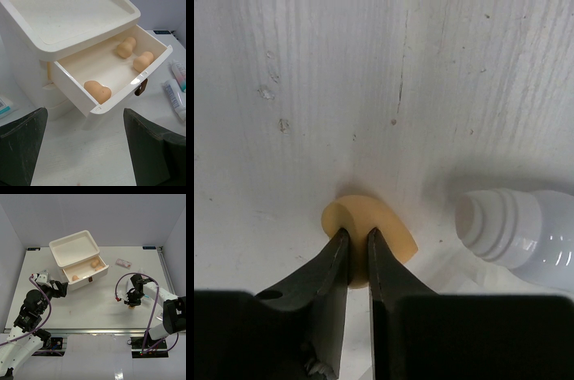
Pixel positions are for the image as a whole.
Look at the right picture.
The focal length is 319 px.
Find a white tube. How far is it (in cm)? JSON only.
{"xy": [551, 235], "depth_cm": 12.7}
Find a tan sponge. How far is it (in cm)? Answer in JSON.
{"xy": [370, 218], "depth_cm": 14.5}
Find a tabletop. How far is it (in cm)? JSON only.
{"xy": [275, 98], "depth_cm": 13.3}
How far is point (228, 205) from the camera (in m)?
0.16
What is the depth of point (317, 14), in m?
0.12
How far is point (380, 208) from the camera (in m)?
0.15
